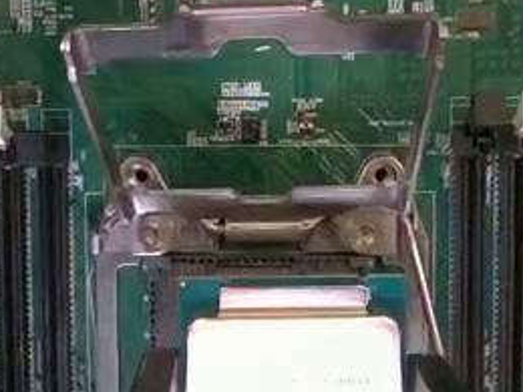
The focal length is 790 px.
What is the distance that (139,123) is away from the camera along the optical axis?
18.1cm

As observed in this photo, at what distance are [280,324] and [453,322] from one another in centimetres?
5.6

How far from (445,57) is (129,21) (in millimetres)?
72

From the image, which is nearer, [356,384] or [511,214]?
[356,384]

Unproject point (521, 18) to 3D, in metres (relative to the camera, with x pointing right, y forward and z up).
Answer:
(0.058, 0.177, 0.040)

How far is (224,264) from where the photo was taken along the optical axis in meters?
0.178

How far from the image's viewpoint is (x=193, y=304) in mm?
154

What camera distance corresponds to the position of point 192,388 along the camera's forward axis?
0.464ft

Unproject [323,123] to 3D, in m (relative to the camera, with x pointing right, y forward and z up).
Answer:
(0.014, 0.180, 0.017)

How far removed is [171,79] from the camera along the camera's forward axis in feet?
0.588

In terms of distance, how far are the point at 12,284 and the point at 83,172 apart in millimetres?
31

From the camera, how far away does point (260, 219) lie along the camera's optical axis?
0.178 meters

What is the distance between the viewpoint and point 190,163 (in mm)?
181

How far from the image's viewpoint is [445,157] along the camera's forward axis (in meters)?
0.180

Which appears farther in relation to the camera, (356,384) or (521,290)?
(521,290)
